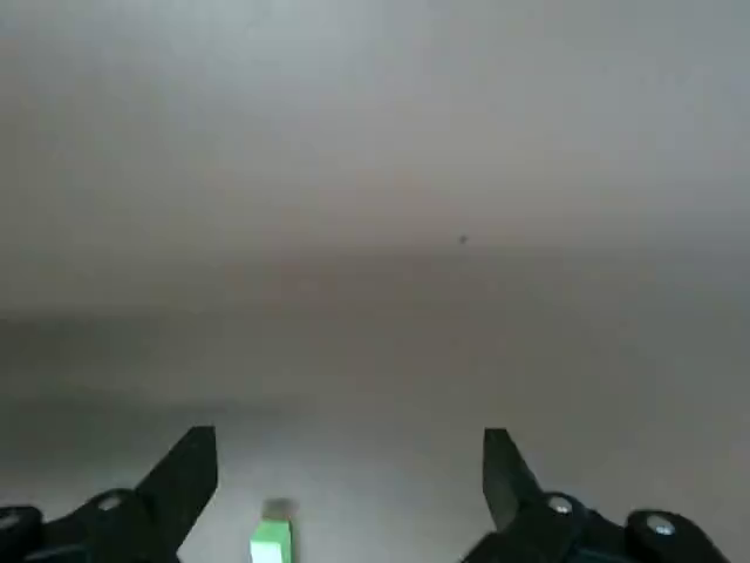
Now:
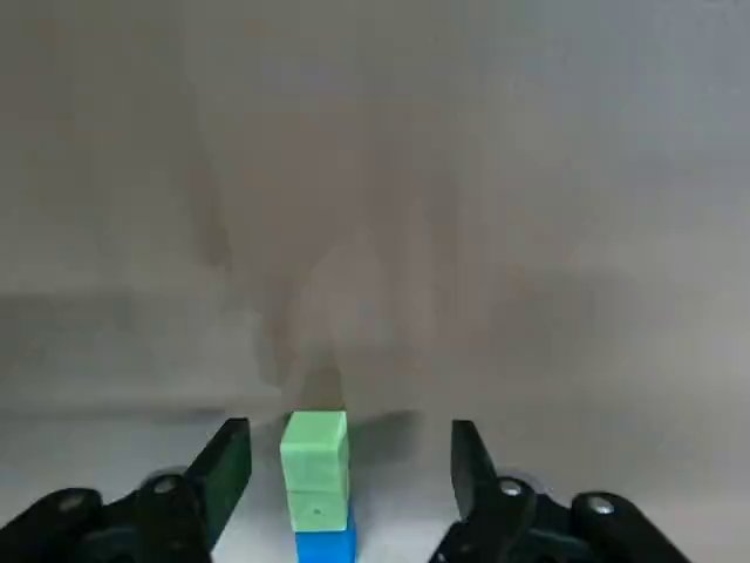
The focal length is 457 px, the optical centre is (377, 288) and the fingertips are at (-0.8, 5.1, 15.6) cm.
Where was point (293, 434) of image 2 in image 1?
[258, 535]
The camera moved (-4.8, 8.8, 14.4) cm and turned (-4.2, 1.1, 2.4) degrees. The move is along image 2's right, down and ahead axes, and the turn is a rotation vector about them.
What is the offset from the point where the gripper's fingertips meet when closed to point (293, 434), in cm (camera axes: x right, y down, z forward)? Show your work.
In image 1: (258, 535)
Lens distortion: too large to triangulate
Depth ≈ 14.8 cm
Right of the camera = (x - centre x) * depth / focal length = (293 - 377) * 14.8 / 457 = -2.7 cm
Down from the camera = (y - centre y) * depth / focal length = (434 - 288) * 14.8 / 457 = 4.7 cm
Offset = (right, down, depth) - fingertips = (-2.7, 4.7, 14.8) - (-0.8, 5.1, 15.6) = (-1.9, -0.4, -0.8) cm
Would the fingertips close on that exact spot? yes
